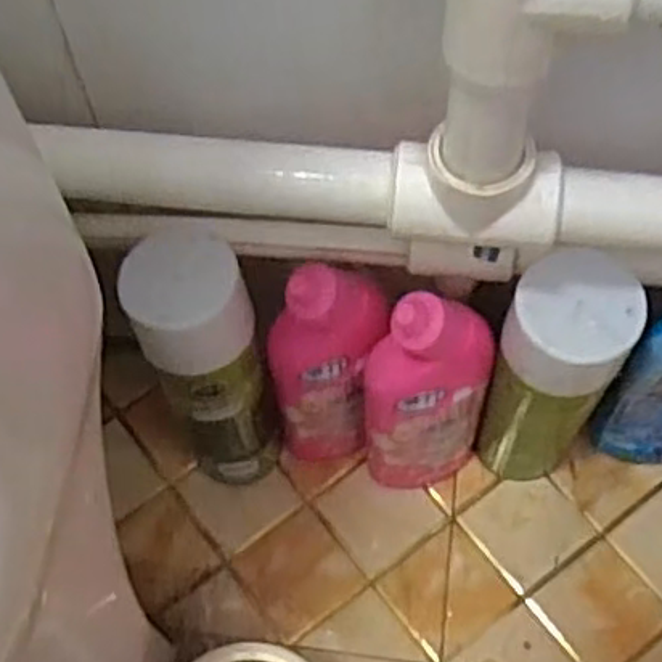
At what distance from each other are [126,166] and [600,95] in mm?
228

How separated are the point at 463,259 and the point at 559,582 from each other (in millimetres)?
259

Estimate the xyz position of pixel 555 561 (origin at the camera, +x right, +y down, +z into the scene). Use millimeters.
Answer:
(151, 156, 668)

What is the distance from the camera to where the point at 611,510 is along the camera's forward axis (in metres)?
0.682

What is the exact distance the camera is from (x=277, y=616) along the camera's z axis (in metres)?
0.653

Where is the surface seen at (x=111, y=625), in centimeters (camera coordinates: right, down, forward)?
(-11.9, 16.0, 53.0)

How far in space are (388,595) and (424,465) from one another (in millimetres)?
92

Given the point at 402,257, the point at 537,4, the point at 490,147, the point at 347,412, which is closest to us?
the point at 537,4

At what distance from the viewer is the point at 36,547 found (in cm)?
33.2

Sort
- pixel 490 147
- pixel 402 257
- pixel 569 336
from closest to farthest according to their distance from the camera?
pixel 490 147 → pixel 569 336 → pixel 402 257

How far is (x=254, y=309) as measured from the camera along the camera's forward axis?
1.766 ft

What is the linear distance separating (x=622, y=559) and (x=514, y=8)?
456 millimetres

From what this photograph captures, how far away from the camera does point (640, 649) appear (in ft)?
2.099

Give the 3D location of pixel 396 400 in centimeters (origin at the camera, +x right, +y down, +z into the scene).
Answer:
(3.6, 3.9, 55.6)

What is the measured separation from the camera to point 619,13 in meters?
0.310

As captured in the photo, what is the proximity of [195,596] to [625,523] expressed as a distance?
0.298m

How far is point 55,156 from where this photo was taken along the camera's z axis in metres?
0.410

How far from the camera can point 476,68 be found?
1.121 feet

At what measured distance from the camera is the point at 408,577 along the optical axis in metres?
0.665

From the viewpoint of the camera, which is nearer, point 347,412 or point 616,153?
point 616,153

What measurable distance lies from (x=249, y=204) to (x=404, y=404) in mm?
161

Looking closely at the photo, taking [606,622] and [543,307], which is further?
[606,622]

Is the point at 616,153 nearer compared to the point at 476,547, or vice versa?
the point at 616,153
